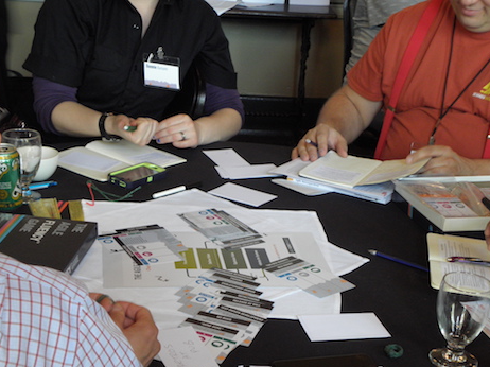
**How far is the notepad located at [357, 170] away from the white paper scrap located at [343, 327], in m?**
0.61 m

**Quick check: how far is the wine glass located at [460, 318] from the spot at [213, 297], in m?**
0.34 m

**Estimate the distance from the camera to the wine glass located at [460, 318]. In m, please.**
1.24 m

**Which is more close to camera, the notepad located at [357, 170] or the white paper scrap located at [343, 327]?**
The white paper scrap

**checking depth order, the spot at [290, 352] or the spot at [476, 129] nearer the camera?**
The spot at [290, 352]

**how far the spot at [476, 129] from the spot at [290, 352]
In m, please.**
1.00 m

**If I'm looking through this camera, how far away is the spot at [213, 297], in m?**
1.36 m

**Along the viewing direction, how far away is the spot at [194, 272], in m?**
1.43 m

